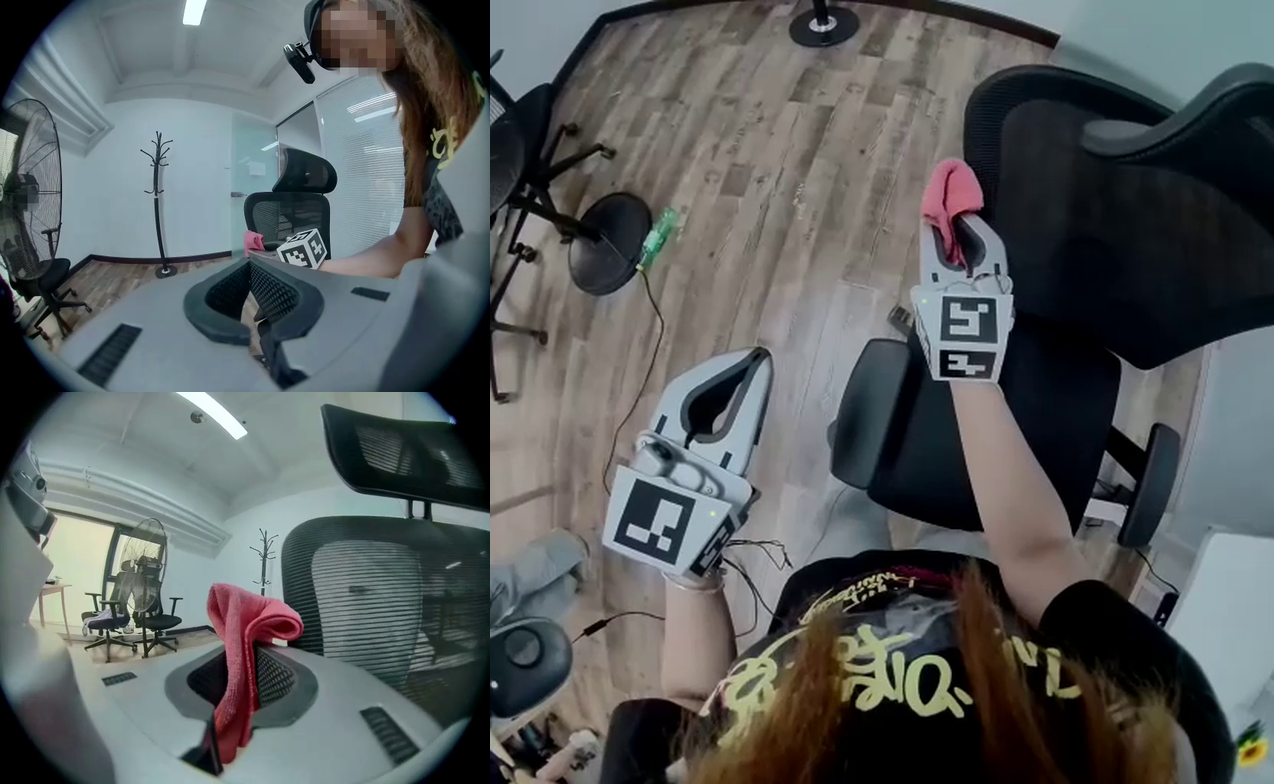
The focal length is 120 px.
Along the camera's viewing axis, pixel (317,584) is 14.0cm out.
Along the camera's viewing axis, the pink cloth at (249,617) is 9.7cm out.
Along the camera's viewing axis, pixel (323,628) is 12.3cm out.
